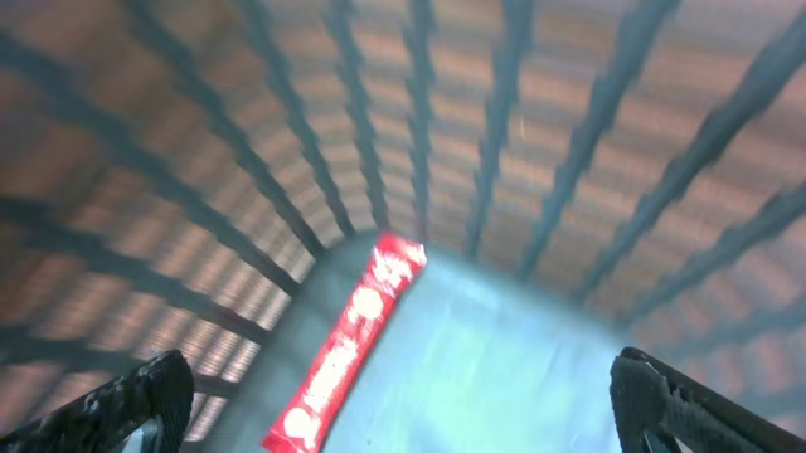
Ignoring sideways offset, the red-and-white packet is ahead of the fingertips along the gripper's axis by 9.4 centimetres.
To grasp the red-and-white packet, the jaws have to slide left.
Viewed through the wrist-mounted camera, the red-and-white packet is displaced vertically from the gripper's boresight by 14.6 centimetres down.
